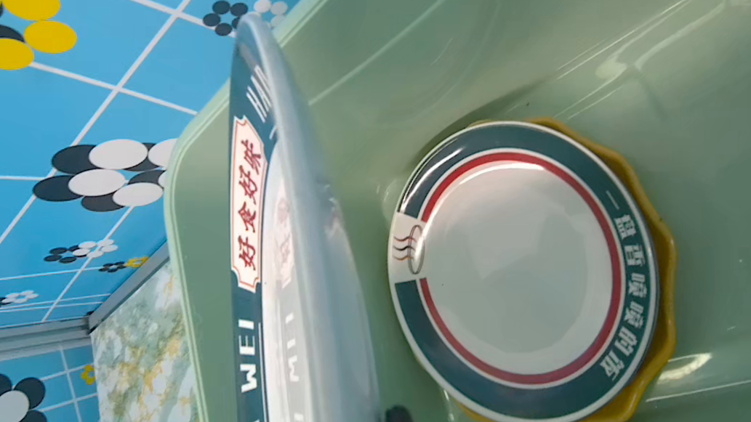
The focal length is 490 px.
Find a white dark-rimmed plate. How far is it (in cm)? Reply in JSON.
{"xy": [520, 251], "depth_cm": 30.8}
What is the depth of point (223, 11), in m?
0.392
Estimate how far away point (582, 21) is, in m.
0.290
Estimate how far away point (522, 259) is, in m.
0.307
